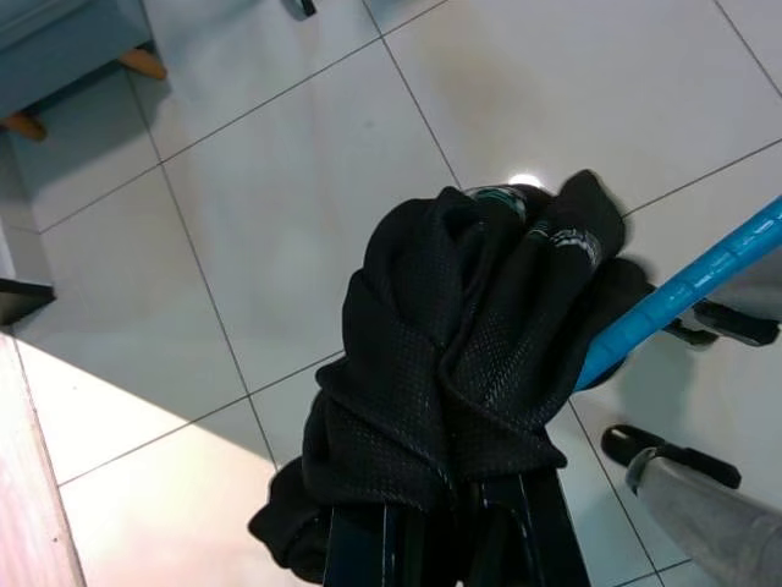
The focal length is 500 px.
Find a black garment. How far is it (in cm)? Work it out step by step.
Position in the image: (479, 300)
Edges: (342, 326), (547, 422)
Apparent span = √((547 - 342)² + (422 - 326)²) = 226 px
Real span ≈ 3.9 cm
Distance = focal length · real span / apparent span = 500 · 3.9 / 226 = 8.6 cm
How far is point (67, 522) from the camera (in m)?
1.000
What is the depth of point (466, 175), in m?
0.959
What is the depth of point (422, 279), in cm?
8.5
